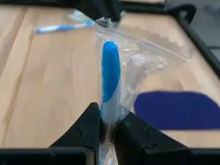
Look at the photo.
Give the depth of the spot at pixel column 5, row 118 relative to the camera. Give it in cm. 31.8 cm.
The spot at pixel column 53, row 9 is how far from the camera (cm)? 62.4 cm.
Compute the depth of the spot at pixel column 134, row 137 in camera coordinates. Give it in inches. 2.6 in.
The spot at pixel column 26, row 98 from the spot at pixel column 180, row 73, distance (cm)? 37.9 cm.
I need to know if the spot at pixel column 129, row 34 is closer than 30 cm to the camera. No.
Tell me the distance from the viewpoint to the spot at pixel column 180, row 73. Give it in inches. 19.6 in.
